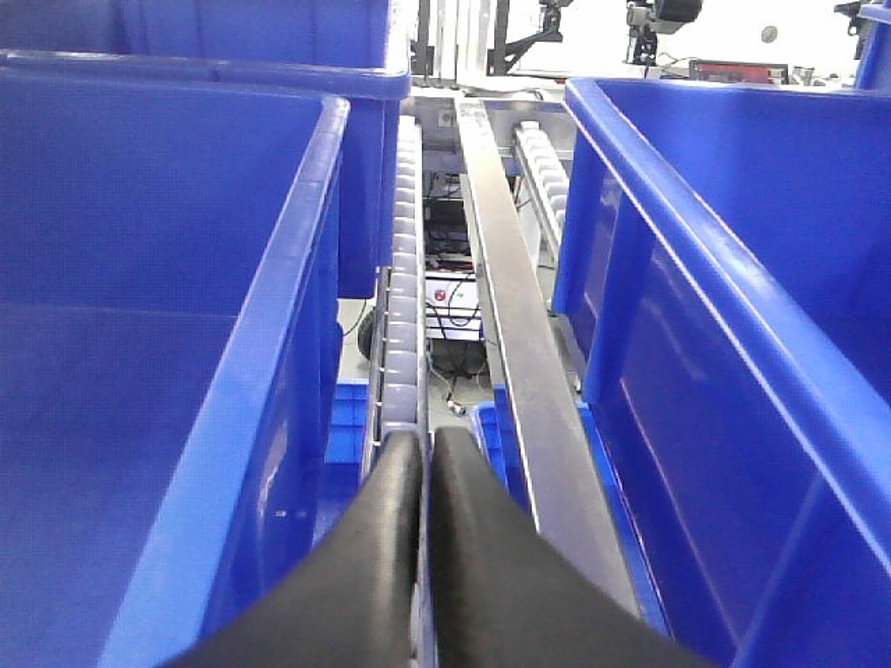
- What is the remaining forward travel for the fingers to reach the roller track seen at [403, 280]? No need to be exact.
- ~430 millimetres
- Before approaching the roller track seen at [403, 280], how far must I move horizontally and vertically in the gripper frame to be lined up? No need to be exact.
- Left: 16 millimetres, then down: 117 millimetres
